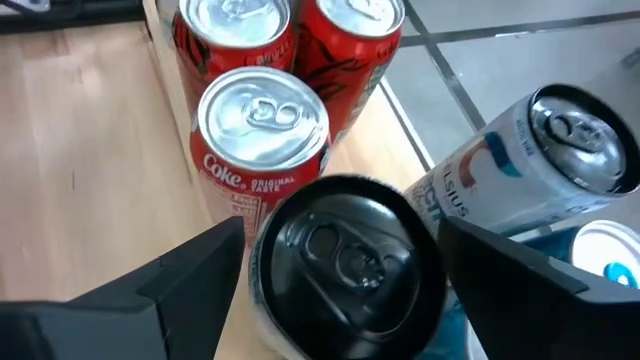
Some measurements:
Getting the fingertips onto the red cola can at (x=262, y=140) requires moving 3.4 cm left, 2.3 cm up and 3.6 cm forward.
With respect to the gripper tips, the lateral displacement of the tall black-topped beverage can at (x=348, y=261) is 0.2 cm left.
Along the camera's viewing axis, the tall black-topped beverage can at (x=348, y=261) is 9.0 cm out.
